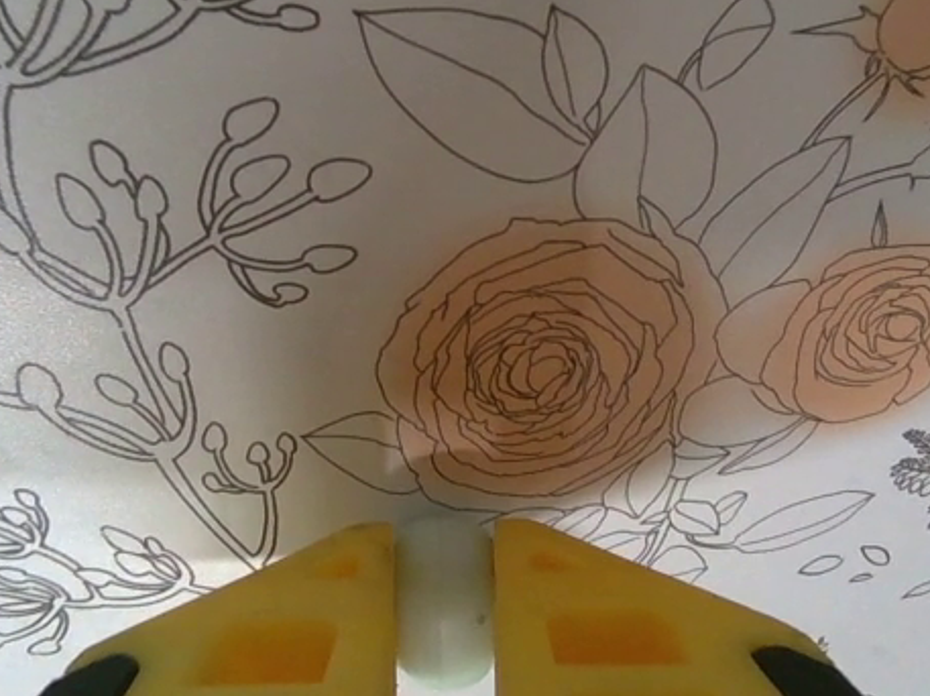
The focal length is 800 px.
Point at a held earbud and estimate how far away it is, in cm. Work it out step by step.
Pixel: (442, 638)
Edges: (443, 518), (446, 686)
Span in pixels = √((446 - 443)² + (686 - 518)²) = 168 px
Actual span ≈ 2.0 cm
Depth = focal length · actual span / span in pixels = 800 · 2.0 / 168 = 9.5 cm
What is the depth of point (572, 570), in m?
0.077
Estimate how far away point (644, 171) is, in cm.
8.1
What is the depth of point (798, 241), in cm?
8.8
